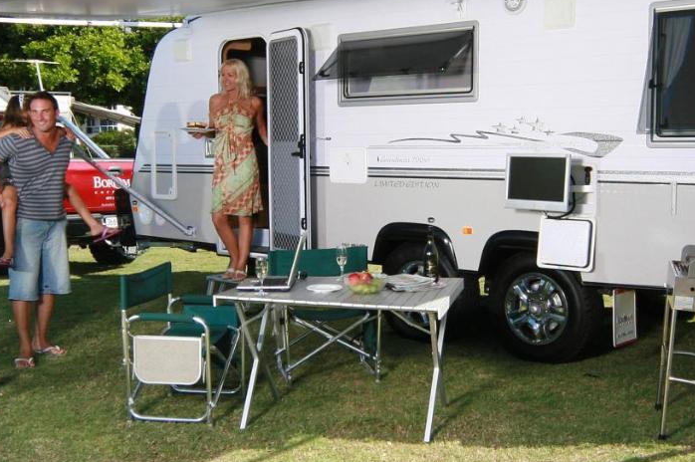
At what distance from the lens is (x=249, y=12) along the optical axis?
7194 mm

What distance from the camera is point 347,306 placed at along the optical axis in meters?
4.77

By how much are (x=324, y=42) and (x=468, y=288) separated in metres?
1.97

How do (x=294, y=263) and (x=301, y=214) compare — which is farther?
(x=301, y=214)

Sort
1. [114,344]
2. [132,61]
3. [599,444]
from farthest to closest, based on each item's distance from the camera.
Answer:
[132,61] > [114,344] > [599,444]

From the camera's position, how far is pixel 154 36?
24.2 metres

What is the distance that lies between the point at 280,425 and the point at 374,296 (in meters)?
0.82

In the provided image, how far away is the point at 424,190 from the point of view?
613cm

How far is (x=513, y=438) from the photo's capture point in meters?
4.59

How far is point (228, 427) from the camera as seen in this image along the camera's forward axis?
496cm

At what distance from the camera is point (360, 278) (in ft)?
16.3

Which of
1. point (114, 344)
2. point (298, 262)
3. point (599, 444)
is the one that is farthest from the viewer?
point (114, 344)

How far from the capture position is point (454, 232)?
6001 mm

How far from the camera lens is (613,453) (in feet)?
14.2

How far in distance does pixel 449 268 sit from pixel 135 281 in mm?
1878

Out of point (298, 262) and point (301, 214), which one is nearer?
point (298, 262)

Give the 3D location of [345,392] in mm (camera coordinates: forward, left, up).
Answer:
(5458, 12, -924)

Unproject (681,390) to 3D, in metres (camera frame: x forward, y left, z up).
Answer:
(5.18, -1.87, -0.90)

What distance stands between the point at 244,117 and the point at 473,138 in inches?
77.9

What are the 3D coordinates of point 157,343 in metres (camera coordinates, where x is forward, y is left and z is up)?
(4.85, 0.93, -0.56)

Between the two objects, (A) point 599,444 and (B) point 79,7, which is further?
(B) point 79,7

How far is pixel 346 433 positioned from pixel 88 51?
18751 mm

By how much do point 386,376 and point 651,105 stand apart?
2.21 m
